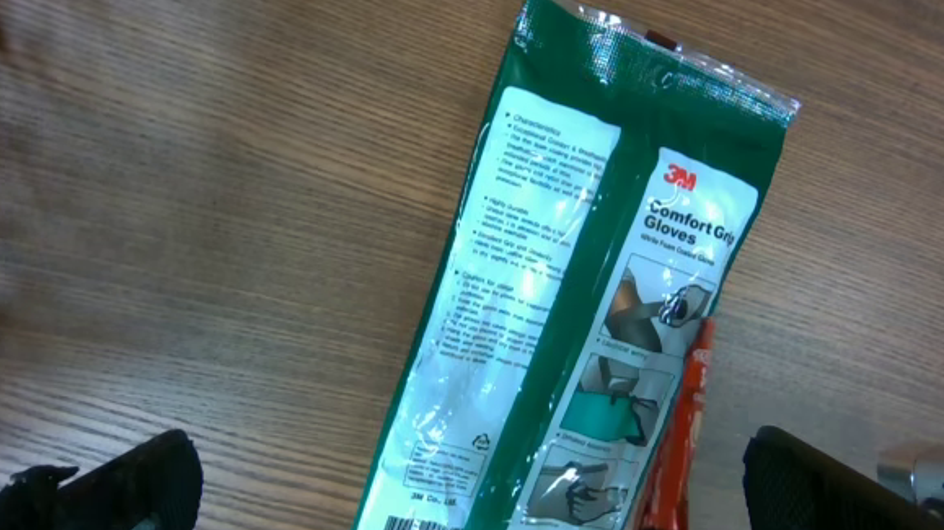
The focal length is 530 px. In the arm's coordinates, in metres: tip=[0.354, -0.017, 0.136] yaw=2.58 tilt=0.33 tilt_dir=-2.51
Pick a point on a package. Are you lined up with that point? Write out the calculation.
Package: pixel (631, 134)
Spot straight below the gripper: (433, 303)
Gap right in the picture ≈ 0.083 m
Gap up in the picture ≈ 0.072 m
Picture right, in the arm's axes = (cos(yaw), sin(yaw)) = (cos(2.58), sin(2.58)) = (-0.846, 0.533)
Picture up, in the arm's axes = (-sin(yaw), cos(yaw)) = (-0.533, -0.846)
Move = gap right · picture right + gap up · picture up = 0.083 · (-0.846, 0.533) + 0.072 · (-0.533, -0.846) = (-0.109, -0.017) m
New position = tip + move = (0.354, -0.017) + (-0.109, -0.017) = (0.245, -0.034) m
Distance to move = √((-0.109)² + (-0.017)²) = 0.110 m
Lined up (within 0.02 m)? 0.110 ≥ 0.02, so no
